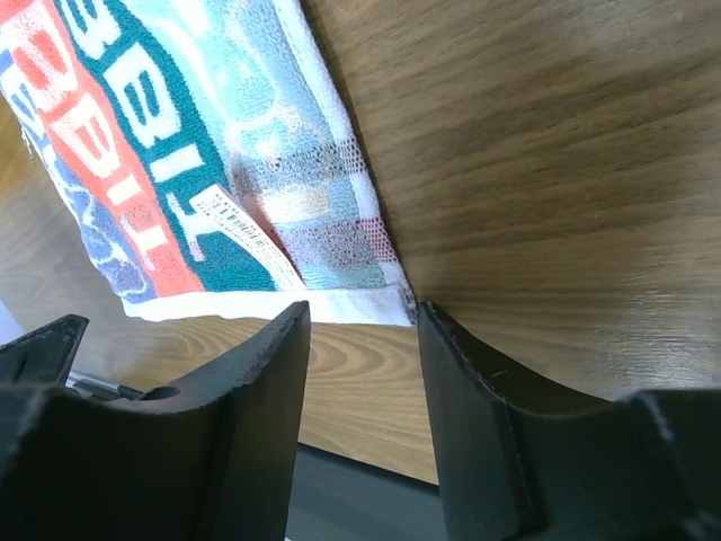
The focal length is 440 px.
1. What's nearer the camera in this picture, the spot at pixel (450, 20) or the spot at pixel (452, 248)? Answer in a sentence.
That's the spot at pixel (450, 20).
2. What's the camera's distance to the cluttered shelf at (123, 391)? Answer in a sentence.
No cluttered shelf in view, so I can't say.
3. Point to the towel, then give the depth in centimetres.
(170, 148), 18.9 cm
